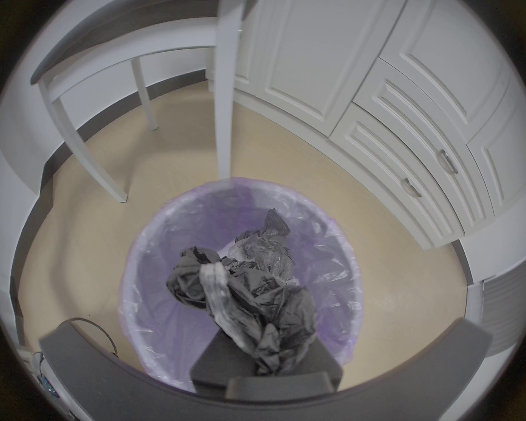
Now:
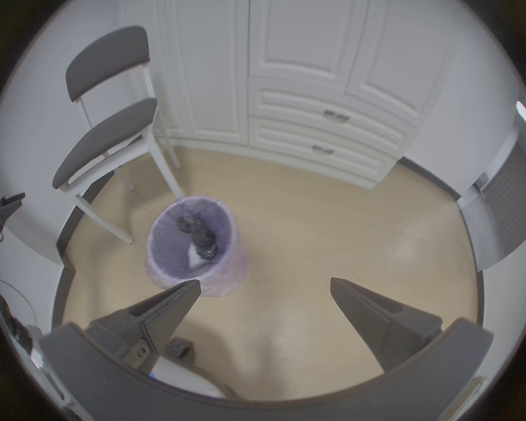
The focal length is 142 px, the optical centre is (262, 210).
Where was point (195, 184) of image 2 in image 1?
[244, 156]
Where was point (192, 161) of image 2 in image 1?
[246, 124]
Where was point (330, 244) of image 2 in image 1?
[379, 304]
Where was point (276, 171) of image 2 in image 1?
[348, 186]
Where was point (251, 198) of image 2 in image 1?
hidden
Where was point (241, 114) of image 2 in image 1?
[343, 95]
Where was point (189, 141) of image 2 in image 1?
[251, 100]
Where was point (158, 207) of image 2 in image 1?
[179, 165]
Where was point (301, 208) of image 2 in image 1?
[366, 248]
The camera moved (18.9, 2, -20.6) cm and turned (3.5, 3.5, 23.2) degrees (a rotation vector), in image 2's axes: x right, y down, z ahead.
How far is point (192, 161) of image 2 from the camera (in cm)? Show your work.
In image 1: (246, 124)
Lens distortion: too large to triangulate
Depth by eye ≈ 81.4 cm
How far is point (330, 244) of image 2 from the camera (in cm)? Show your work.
In image 1: (379, 304)
Lens distortion: too large to triangulate
Depth by eye ≈ 56.3 cm
